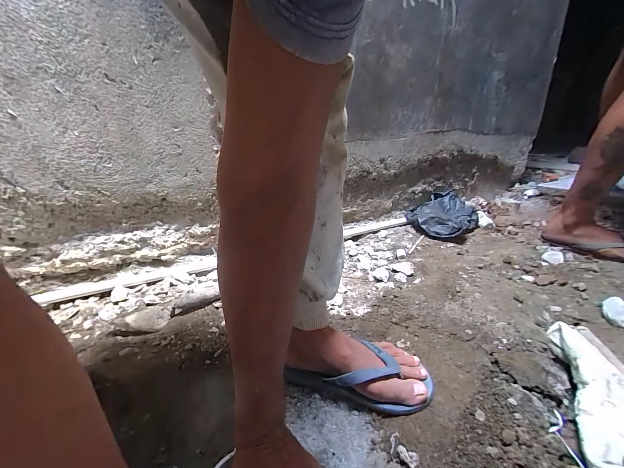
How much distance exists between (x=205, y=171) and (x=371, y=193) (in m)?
0.609

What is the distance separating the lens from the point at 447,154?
1138mm

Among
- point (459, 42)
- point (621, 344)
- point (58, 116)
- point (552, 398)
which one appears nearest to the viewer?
point (552, 398)

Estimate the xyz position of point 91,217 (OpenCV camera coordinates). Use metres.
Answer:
(-0.581, -0.043, 0.706)

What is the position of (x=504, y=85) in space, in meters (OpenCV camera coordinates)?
(0.854, -0.659, 1.189)

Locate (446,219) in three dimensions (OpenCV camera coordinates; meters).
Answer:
(0.503, -0.054, 1.003)

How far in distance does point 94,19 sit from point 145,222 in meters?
0.468

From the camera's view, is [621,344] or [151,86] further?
[151,86]

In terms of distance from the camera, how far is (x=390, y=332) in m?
0.519

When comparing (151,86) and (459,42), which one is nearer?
(151,86)

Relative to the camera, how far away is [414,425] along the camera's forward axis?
0.370m

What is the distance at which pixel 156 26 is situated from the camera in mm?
629

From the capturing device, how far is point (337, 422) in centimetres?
40.7

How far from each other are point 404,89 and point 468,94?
1.264ft

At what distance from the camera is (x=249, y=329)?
0.246 m

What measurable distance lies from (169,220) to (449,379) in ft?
2.545

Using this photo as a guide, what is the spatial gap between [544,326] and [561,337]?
0.562 ft

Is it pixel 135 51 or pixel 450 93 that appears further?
pixel 450 93

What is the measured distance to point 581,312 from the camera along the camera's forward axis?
0.592m

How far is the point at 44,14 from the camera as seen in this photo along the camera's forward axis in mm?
553

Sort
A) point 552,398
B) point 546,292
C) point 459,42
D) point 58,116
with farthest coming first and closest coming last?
1. point 459,42
2. point 546,292
3. point 58,116
4. point 552,398

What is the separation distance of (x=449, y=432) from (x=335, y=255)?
0.896 ft

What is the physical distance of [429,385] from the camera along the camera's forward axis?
40.0 centimetres
